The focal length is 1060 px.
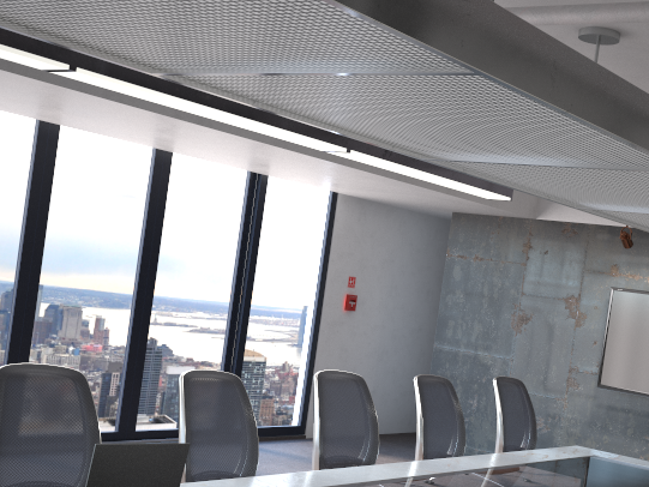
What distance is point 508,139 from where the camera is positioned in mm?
4138

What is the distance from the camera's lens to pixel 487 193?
777 centimetres

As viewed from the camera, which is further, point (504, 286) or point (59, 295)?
point (504, 286)

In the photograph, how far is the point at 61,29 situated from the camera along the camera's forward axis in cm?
333

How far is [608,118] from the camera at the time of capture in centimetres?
349

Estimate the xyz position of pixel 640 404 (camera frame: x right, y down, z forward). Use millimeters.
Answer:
(2908, 1486, 9543)

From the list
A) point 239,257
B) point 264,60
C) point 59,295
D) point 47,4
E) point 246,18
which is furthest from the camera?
point 239,257

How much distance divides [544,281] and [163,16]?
791cm

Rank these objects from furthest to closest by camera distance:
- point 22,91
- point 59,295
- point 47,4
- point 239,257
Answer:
point 239,257
point 59,295
point 22,91
point 47,4

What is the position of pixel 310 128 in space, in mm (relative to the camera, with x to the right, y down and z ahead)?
(-78, -659, 6235)

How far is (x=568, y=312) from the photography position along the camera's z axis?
33.2ft

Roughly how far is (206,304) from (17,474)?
563cm

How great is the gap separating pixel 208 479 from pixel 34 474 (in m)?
0.89

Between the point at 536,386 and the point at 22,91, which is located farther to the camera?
the point at 536,386

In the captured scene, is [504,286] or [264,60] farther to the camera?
[504,286]

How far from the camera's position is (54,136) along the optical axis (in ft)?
28.0

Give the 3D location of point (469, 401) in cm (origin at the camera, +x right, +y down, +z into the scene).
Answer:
(148, 161, 1072)

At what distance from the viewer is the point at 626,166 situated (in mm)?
4317

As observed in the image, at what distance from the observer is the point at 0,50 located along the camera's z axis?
4755 mm

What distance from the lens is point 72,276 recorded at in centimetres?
876

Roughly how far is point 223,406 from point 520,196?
5.78 m

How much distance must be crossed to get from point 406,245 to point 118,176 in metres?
4.01

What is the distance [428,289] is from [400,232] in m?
0.94
